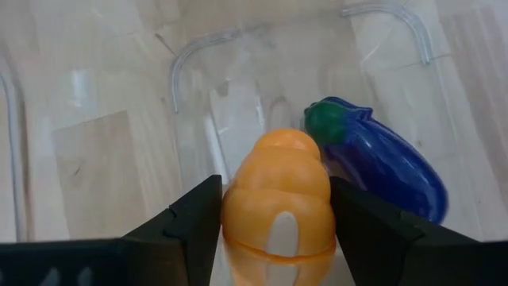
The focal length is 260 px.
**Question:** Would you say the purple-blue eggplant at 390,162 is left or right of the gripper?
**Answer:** Right

